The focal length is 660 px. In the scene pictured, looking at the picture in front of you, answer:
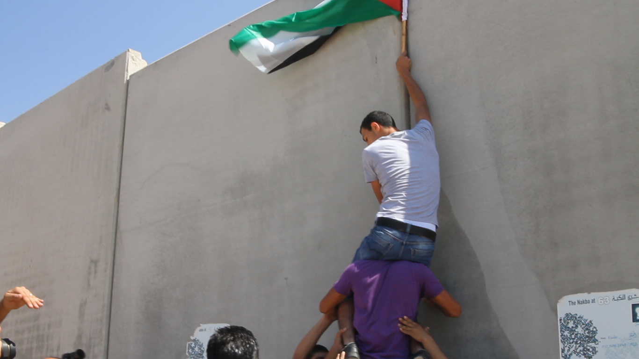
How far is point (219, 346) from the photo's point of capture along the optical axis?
2.41m

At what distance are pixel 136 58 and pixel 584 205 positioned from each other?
16.4 feet

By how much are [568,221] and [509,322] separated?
0.65 metres

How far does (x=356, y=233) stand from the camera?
446 centimetres

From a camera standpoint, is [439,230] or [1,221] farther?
[1,221]

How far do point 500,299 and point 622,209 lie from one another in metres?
0.81

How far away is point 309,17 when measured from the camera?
4.98 metres

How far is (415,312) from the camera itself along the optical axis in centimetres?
367

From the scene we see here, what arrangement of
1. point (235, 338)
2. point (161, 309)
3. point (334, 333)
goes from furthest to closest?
point (161, 309), point (334, 333), point (235, 338)

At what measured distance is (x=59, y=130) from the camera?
294 inches

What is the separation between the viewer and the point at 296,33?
5.09m

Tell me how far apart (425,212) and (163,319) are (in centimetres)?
283

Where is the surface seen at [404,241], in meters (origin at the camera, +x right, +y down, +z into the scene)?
(0.47, 0.35, 3.69)

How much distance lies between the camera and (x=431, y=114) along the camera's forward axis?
4.30m

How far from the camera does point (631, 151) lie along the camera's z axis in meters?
3.48

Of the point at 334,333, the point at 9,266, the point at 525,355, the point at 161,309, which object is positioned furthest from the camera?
the point at 9,266

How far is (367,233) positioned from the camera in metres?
4.38

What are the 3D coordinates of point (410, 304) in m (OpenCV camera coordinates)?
(0.50, 0.69, 3.64)

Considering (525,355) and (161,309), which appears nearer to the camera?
(525,355)

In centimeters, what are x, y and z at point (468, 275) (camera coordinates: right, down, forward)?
(88, 56, 388)

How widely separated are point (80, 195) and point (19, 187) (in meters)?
1.31

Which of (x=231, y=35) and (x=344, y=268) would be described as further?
(x=231, y=35)

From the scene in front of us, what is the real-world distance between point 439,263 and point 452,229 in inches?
8.7
